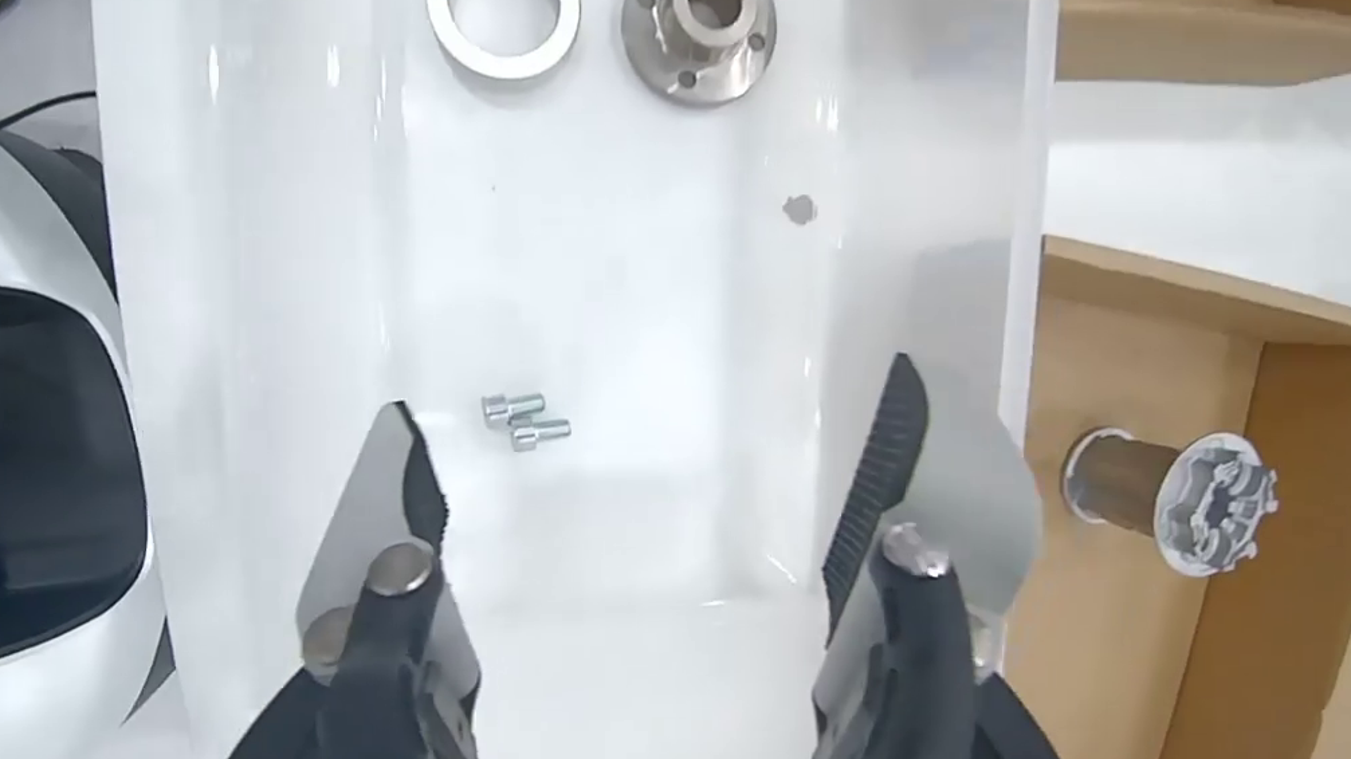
- If you swept your eyes down from the top edge of the picture, which of the flanged hub or the splined metal cylinder at pixel column 1175, row 487 would you come to first?
= the flanged hub
- After rotating the photo 90 degrees clockwise, is the flanged hub lower or higher than the splined metal cylinder at pixel column 1175, row 487?
= higher
- A tight bounding box around the flanged hub must grow to also include the splined metal cylinder at pixel column 1175, row 487. Which side edge has to be pushed outward, the right or left one?
= right
